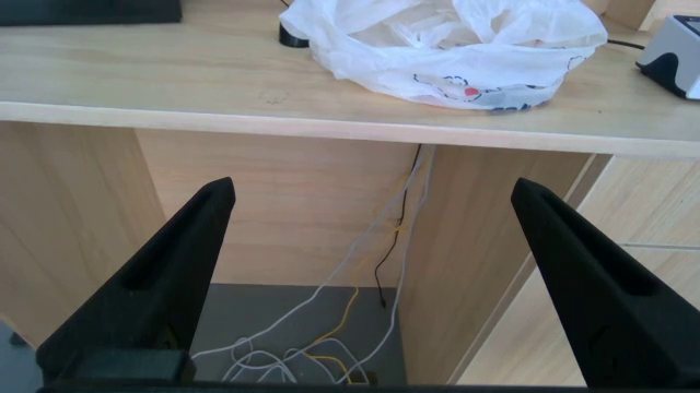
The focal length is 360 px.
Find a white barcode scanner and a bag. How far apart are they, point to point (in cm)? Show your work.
White barcode scanner: at (669, 60), depth ≈ 43.2 cm
Bag: at (455, 54), depth ≈ 33.4 cm
Difference across the image ≈ 29.7 cm
Depth difference = 43.2 - 33.4 = 9.8 cm
Total distance = √(difference across the image² + depth difference²) = √(29.7² + 9.8²) = 31.3 cm
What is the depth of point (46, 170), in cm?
60.2
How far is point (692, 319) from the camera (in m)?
0.076
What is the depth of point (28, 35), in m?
0.422
